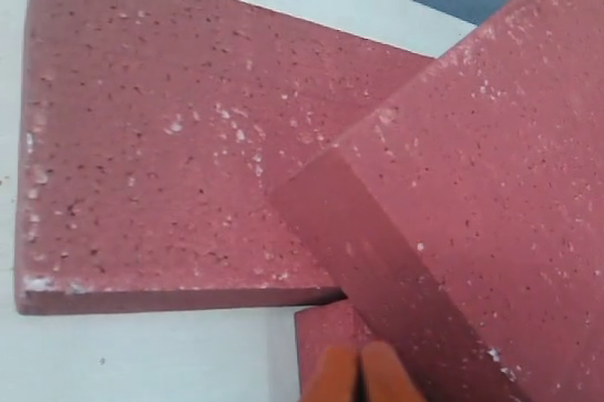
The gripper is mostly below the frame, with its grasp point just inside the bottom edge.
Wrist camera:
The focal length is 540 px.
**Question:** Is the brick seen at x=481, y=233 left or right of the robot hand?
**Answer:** right

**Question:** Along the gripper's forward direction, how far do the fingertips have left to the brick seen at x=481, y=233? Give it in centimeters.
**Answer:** 8

